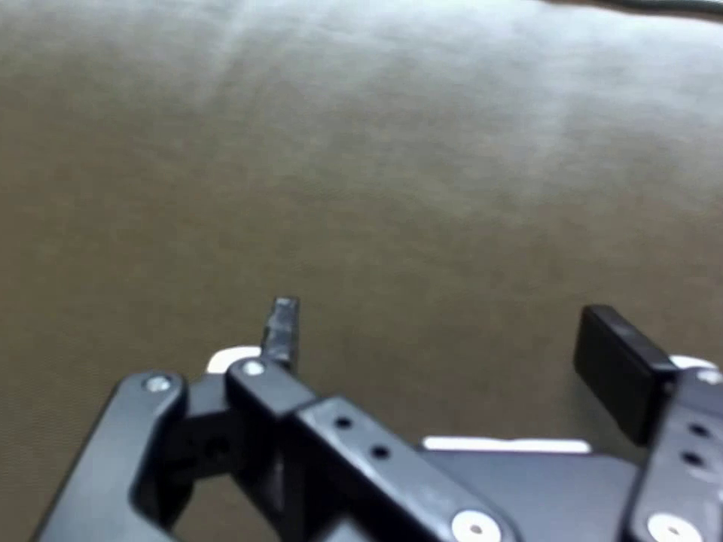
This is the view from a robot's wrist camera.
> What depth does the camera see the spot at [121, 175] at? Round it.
25 cm.
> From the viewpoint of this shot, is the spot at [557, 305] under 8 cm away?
No.
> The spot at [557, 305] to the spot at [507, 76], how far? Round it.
9 cm.
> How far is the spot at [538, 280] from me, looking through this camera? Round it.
20 cm.
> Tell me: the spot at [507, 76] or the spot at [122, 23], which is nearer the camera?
The spot at [507, 76].
